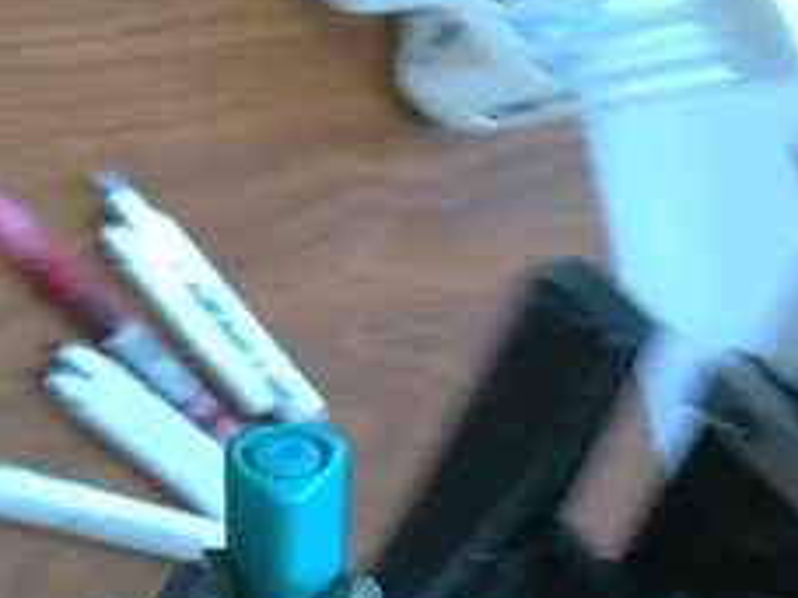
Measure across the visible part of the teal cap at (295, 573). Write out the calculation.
Actual size ≈ 1.1 cm
Edges: (232, 573), (341, 573)
Size in pixels = 341 − 232 = 109 px
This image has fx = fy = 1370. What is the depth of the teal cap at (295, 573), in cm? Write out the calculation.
Distance from the camera = focal length × actual size / size in pixels = 1370 × 1.1 / 109 = 13.8 cm
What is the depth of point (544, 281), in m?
0.206
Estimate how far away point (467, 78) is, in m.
0.509
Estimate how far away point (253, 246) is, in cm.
43.9
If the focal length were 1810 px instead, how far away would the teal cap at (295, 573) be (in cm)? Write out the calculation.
Distance from the camera = focal length × actual size / size in pixels = 1810 × 1.1 / 109 = 18.3 cm
